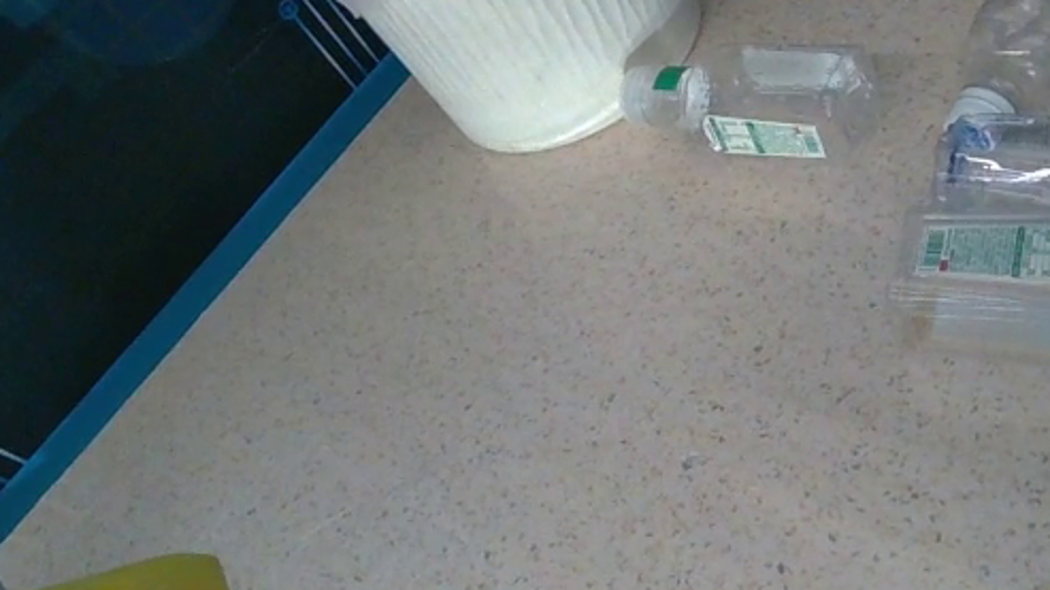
1. The blue-capped bottle at (1042, 18) stays put; if you carried the flattened bottle at (765, 139) there, would you move it right or left across the image?
Options: right | left
right
2. in this photo, which way does the flattened bottle at (765, 139) have to slide to end up at the green-labelled bottle at (1010, 252): right or left?
Options: right | left
right
3. right or left: where does the green-labelled bottle at (1010, 252) have to go to get to the green-capped bottle at (765, 82)?
Options: right | left
left
4. Looking from the green-labelled bottle at (1010, 252) in the image, is the flattened bottle at (765, 139) up or down?
Options: up | down
up
5. Is the flattened bottle at (765, 139) narrow enough to fit between gripper fingers that open to 30 millimetres?
Options: Yes | No
No
6. Vertically in the image, from the blue-capped bottle at (1042, 18) to the flattened bottle at (765, 139): up or down?
Options: up | down
down
7. Relative to the photo, should the green-labelled bottle at (1010, 252) be pushed down or up so it arrives at the green-capped bottle at (765, 82)?
Options: up | down
up
